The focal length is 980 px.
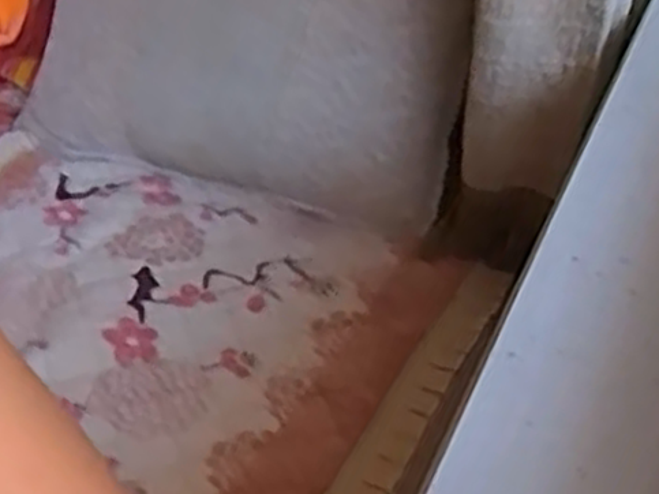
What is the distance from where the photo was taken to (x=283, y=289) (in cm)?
107.3

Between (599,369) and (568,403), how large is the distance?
3.3 centimetres

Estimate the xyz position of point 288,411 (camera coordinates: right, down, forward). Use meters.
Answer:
(-0.039, 0.155, 0.925)

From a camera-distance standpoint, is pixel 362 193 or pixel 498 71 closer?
pixel 498 71

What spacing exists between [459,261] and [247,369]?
29.9 centimetres

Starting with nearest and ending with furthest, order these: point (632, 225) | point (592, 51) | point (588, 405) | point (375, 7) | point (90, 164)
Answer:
point (588, 405), point (632, 225), point (592, 51), point (375, 7), point (90, 164)

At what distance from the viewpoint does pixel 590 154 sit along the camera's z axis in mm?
760

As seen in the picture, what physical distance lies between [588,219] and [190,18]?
0.698 m

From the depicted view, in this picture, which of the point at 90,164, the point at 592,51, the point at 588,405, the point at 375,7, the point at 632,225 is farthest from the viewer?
the point at 90,164

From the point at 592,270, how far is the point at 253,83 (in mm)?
641

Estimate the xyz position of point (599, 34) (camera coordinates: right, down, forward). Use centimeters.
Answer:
(23.8, -18.9, 93.5)

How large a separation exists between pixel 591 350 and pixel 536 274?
74 mm

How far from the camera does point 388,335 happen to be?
1.014 m

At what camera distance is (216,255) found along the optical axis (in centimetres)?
112.9

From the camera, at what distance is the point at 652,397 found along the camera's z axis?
554 mm

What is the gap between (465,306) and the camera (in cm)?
107.7

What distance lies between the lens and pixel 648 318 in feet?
1.978

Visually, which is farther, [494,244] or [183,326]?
[494,244]

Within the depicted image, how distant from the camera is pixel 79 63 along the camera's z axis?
1271 mm

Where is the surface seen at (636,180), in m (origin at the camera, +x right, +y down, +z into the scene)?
(0.211, -0.045, 0.726)

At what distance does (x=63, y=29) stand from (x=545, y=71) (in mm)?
660

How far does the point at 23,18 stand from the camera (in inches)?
57.26

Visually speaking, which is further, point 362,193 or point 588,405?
point 362,193
